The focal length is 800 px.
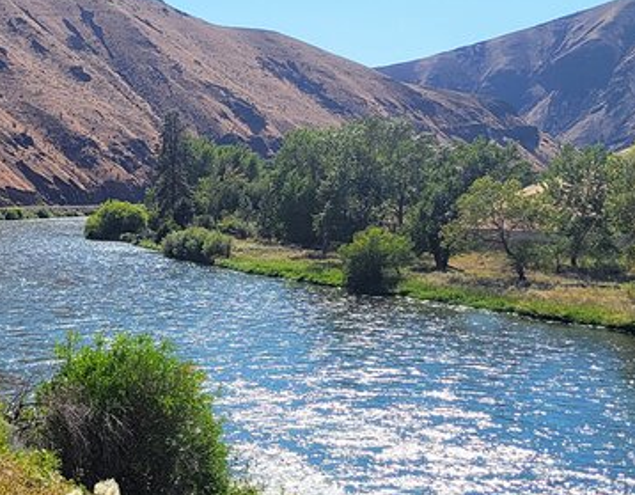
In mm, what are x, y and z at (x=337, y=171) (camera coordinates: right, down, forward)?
(1720, -7153, 77560)

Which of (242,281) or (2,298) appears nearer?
(2,298)

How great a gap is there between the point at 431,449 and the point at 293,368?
8.98 m

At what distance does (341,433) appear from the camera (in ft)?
72.2

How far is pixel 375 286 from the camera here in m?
53.5

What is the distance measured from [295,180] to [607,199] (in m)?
29.1

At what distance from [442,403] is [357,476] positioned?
7.82m

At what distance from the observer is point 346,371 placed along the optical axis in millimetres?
29548

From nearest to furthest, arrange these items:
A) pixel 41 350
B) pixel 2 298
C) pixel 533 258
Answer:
pixel 41 350 < pixel 2 298 < pixel 533 258

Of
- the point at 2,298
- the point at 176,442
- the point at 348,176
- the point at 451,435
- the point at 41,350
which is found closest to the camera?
the point at 176,442

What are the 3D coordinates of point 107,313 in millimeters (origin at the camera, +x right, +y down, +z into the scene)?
(-10245, 3219, 38217)

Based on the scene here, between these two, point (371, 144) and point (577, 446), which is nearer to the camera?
point (577, 446)

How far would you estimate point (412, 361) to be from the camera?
32576mm

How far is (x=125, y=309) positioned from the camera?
39.8 m

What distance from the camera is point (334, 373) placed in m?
29.1

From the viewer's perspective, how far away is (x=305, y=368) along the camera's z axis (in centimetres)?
2955

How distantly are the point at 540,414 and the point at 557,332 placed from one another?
1599 centimetres

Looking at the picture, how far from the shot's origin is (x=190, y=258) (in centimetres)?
6937

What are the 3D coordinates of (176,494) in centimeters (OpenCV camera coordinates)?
(-257, 451, 1437)

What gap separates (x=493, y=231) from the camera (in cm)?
6448

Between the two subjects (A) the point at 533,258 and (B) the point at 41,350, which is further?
(A) the point at 533,258

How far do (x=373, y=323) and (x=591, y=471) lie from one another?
67.3ft

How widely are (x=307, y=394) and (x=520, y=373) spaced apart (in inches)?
380
